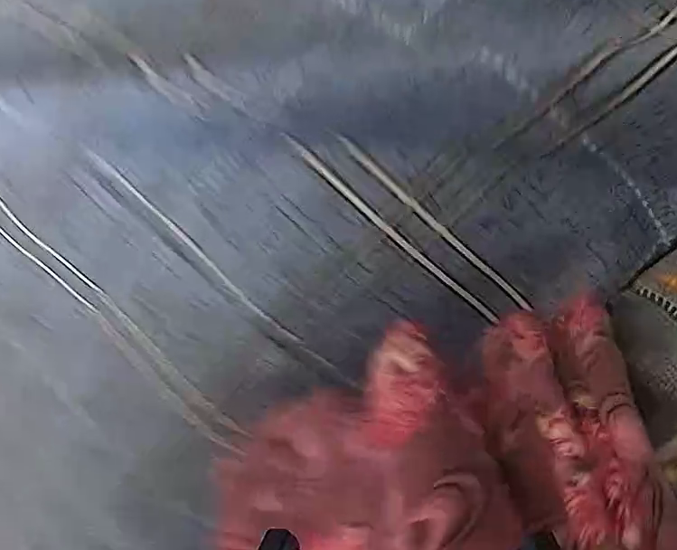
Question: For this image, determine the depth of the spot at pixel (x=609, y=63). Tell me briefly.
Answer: The spot at pixel (x=609, y=63) appears at a camera distance of 174 mm.

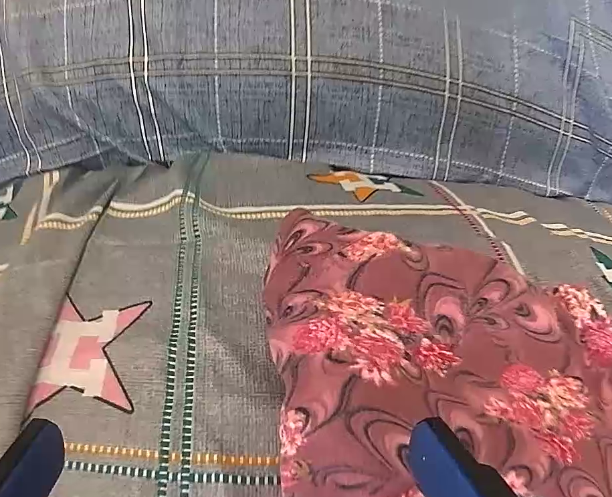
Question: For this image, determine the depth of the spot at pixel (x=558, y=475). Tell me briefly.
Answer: The spot at pixel (x=558, y=475) appears at a camera distance of 128 mm.

